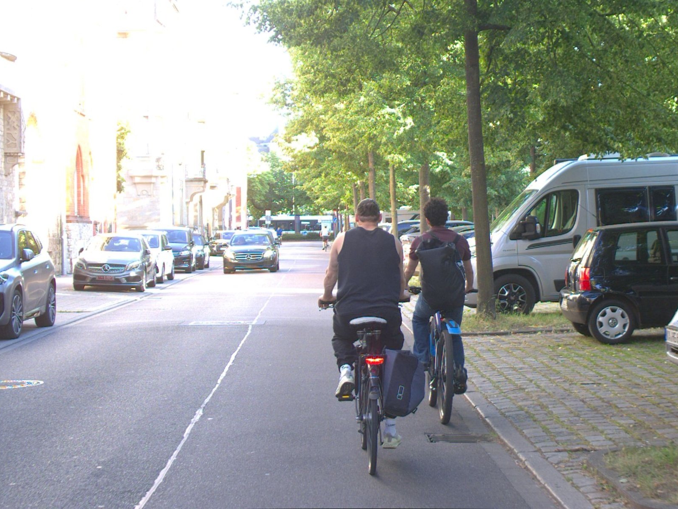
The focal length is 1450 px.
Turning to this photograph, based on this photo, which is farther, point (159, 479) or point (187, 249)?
point (187, 249)

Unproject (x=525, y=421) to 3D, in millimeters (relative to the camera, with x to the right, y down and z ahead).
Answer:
(1474, 1316, 11476)

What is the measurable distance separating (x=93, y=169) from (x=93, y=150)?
678 millimetres

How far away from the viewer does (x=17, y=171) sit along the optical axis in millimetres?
38226

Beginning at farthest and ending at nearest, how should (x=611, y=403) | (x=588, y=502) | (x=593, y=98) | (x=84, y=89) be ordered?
(x=84, y=89)
(x=593, y=98)
(x=611, y=403)
(x=588, y=502)

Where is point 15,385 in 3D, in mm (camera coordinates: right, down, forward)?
(-3233, 1296, 14569)

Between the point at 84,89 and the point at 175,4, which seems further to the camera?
the point at 175,4

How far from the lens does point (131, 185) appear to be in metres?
65.6

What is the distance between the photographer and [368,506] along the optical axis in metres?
8.10

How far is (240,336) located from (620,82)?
6303 mm

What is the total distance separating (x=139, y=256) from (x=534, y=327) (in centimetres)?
1828

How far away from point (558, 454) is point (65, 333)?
12464 millimetres

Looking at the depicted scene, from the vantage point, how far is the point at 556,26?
2006 centimetres

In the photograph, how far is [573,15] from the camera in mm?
19109

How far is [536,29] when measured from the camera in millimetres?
19016

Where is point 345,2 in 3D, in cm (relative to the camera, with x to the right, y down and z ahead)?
(9, -322, 1869)

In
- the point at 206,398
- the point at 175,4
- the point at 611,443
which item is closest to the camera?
the point at 611,443

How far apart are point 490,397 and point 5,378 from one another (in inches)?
209

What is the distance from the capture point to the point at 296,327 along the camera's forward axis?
70.4 feet

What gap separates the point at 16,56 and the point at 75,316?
1248 cm

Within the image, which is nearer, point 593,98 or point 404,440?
point 404,440

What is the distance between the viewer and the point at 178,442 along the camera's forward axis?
34.7 ft

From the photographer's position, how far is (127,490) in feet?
28.5
